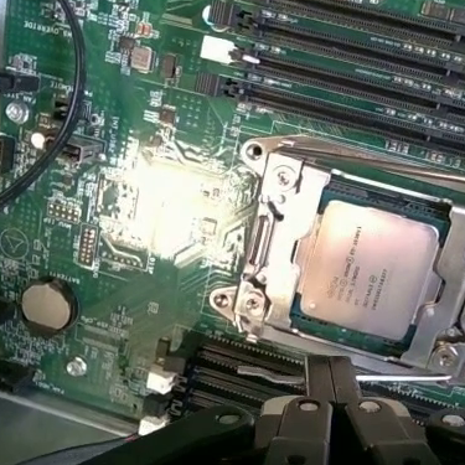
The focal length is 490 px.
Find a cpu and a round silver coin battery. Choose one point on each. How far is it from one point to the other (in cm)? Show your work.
Cpu: at (370, 274), depth ≈ 16.1 cm
Round silver coin battery: at (46, 305), depth ≈ 18.6 cm
Gap across the image ≈ 12.0 cm
Depth gap = 18.6 − 16.1 = 2.5 cm
Distance = √(gap across the image² + depth gap²) = √(12.0² + 2.5²) = 12.3 cm
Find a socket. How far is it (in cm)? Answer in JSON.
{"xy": [265, 230], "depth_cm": 16.4}
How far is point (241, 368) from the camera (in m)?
0.182
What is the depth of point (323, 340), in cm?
17.1
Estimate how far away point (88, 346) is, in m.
0.194
